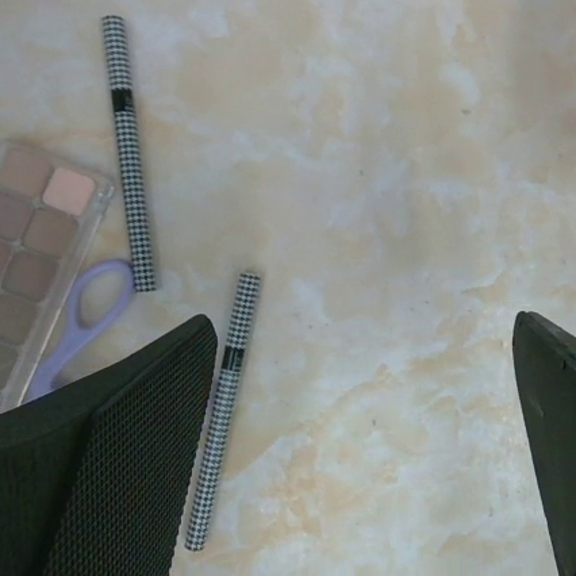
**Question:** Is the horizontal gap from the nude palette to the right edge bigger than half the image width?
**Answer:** yes

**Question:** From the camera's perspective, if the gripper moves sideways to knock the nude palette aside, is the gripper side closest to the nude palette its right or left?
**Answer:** left

